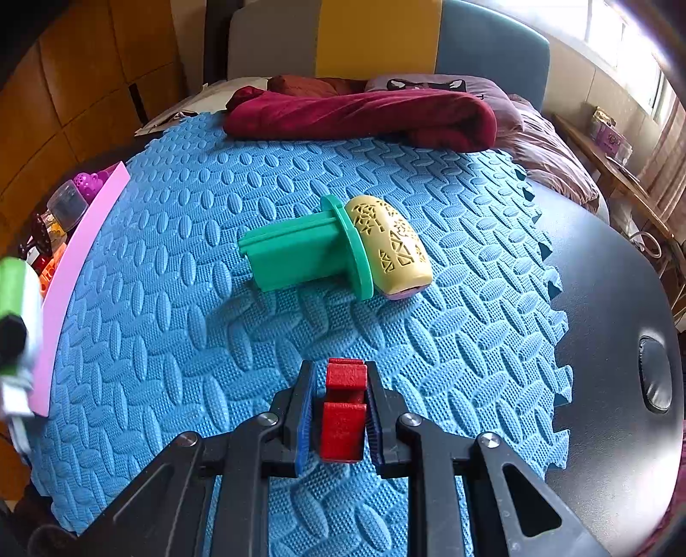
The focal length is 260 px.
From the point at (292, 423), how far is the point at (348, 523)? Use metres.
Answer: 0.069 metres
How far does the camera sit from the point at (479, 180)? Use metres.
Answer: 0.223 metres
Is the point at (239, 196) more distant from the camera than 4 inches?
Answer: Yes
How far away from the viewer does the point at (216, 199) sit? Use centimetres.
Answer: 19.9 centimetres
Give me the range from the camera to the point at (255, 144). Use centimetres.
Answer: 25.1 centimetres
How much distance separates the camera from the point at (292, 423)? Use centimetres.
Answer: 7.7 centimetres
